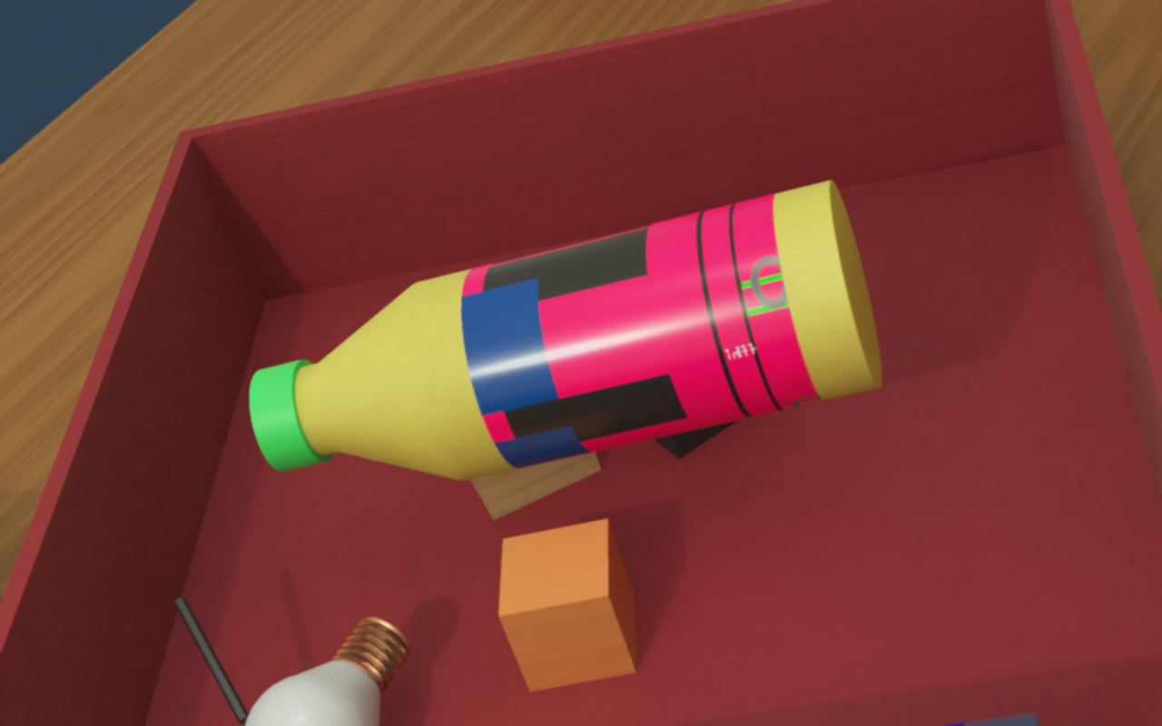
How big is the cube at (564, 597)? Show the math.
Physical size ≈ 4.2 cm
Endpoints: (552, 529), (580, 681)
Size in the image = √((580 − 552)² + (681 − 529)²) = 155 px
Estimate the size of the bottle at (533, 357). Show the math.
Physical size ≈ 17.3 cm
Endpoints: (252, 421), (865, 282)
Size in the image = √((865 − 252)² + (421 − 282)²) = 629 px
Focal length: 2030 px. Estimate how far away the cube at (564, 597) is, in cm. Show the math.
Distance = focal length × physical size / size in the image = 2030 × 4.2 / 155 = 55.0 cm
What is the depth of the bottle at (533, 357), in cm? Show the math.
Distance = focal length × physical size / size in the image = 2030 × 17.3 / 629 = 55.8 cm
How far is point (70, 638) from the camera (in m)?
0.546
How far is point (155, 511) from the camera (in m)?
0.614
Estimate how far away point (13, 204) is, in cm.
85.8
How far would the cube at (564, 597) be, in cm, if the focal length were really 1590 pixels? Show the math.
Distance = focal length × physical size / size in the image = 1590 × 4.2 / 155 = 43.1 cm
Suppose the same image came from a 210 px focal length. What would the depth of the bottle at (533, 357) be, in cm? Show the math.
Distance = focal length × physical size / size in the image = 210 × 17.3 / 629 = 5.8 cm
